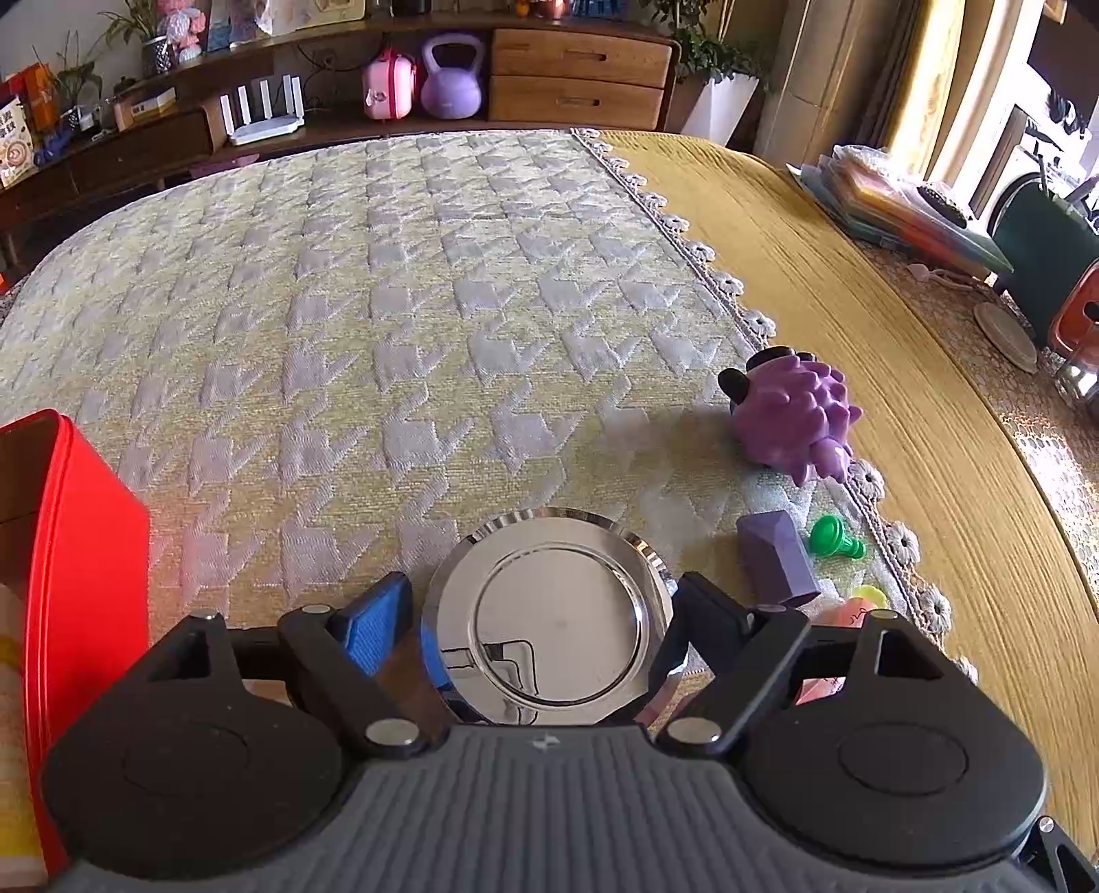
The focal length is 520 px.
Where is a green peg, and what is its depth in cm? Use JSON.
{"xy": [834, 537], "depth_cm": 17.3}
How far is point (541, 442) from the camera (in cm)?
20.2
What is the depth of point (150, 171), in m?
1.058
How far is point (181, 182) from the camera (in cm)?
125.6
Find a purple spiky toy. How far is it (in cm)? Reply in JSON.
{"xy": [797, 413], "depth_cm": 17.2}
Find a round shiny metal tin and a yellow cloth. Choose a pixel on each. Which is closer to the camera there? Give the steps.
Round shiny metal tin: at (549, 610), depth ≈ 13.0 cm
Yellow cloth: at (891, 384), depth ≈ 25.0 cm
Depths: 13.0 < 25.0
Closer to the camera: round shiny metal tin
